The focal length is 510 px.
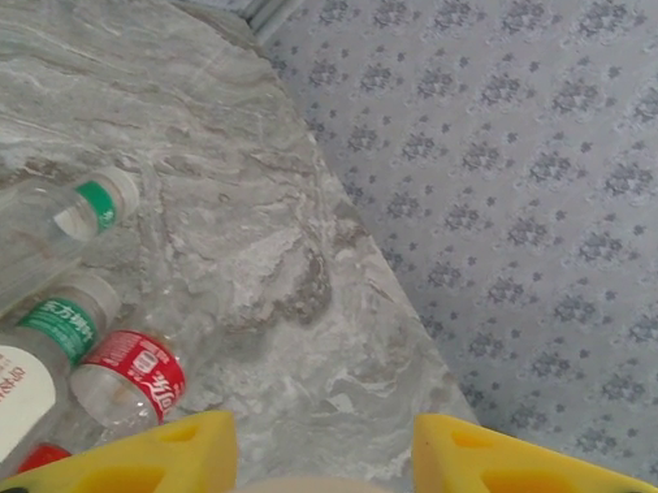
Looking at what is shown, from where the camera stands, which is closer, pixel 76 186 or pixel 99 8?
pixel 76 186

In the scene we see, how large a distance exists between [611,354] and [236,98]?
0.567m

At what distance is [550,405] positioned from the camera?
2.290ft

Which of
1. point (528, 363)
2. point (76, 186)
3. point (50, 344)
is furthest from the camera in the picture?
point (528, 363)

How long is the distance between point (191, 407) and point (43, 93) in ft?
0.921

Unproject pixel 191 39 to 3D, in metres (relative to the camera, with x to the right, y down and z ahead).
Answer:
(-0.164, -0.247, 0.605)

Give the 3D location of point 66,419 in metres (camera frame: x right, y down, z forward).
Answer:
(-0.162, 0.107, 0.307)

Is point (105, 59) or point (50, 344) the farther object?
point (105, 59)

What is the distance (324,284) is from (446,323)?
260 mm

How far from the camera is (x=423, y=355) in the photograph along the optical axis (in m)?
0.652

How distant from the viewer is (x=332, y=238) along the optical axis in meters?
0.624

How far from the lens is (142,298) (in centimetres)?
38.9

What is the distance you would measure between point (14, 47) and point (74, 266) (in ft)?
0.707

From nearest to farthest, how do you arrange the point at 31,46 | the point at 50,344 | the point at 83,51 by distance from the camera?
the point at 50,344 → the point at 31,46 → the point at 83,51

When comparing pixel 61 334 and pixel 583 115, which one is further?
pixel 583 115

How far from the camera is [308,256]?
57.1 cm

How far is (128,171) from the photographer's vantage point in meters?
0.437

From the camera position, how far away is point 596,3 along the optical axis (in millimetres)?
574

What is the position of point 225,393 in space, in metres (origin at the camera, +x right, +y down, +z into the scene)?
(-0.082, 0.117, 0.404)

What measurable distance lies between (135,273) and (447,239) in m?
0.456

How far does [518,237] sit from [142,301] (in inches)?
19.17

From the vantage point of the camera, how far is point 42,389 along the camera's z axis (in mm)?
249

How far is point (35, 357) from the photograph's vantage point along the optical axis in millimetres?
253
